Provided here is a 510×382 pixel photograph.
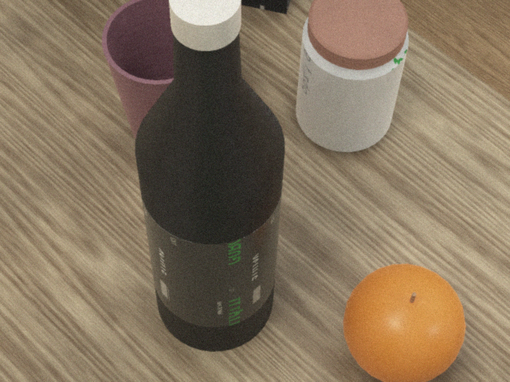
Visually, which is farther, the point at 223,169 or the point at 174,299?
the point at 174,299

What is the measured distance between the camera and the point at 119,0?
83.5 cm

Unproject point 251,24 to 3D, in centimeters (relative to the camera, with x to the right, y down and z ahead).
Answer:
(-0.3, -12.6, 82.6)

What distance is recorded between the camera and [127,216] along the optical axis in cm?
74.2

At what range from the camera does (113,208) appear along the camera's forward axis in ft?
2.443

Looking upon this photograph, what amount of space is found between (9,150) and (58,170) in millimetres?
39

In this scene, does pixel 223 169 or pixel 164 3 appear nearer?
pixel 223 169

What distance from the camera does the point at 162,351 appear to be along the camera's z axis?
69.4 centimetres

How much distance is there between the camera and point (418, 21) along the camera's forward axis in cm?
180.9

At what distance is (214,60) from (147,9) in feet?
0.864

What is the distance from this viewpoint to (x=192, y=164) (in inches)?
20.36

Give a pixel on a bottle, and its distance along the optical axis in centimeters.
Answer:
(211, 185), 52.3 centimeters

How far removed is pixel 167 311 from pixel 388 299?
0.445 ft

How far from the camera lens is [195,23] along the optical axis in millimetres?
445

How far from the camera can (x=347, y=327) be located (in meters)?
0.659

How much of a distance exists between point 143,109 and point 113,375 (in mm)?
172

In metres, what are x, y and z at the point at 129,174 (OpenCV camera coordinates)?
(-0.087, -0.011, 0.758)

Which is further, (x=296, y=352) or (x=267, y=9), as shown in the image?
(x=267, y=9)
